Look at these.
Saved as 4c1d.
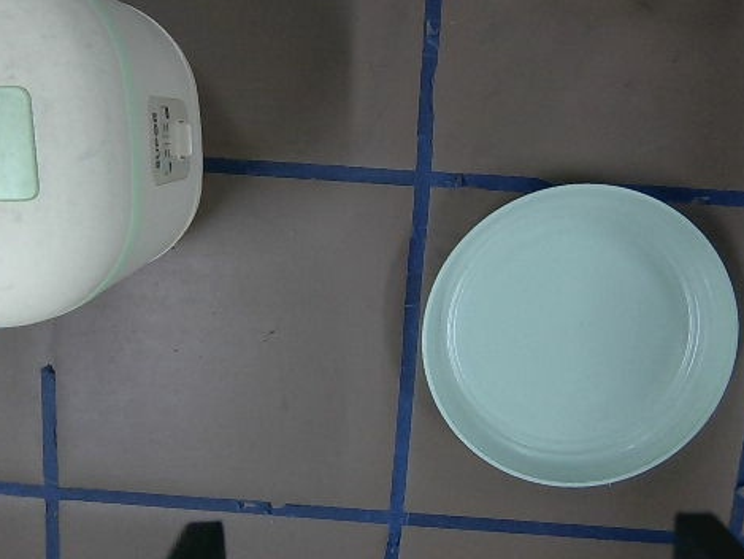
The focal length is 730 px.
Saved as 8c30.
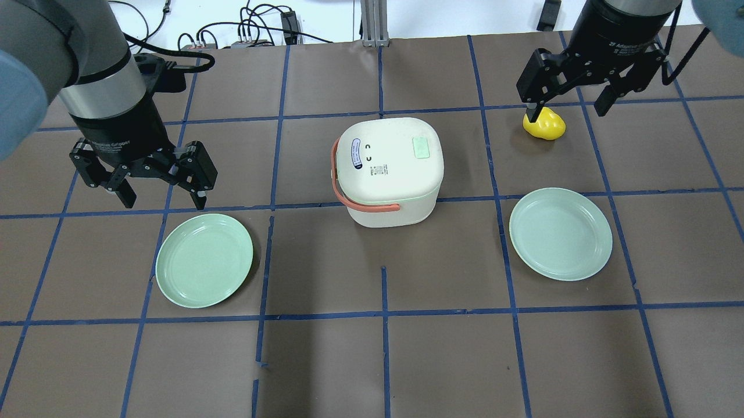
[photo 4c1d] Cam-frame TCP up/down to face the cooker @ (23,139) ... up
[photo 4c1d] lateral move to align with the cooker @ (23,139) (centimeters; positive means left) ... +15.9
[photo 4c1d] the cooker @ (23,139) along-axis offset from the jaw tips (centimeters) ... 14.2
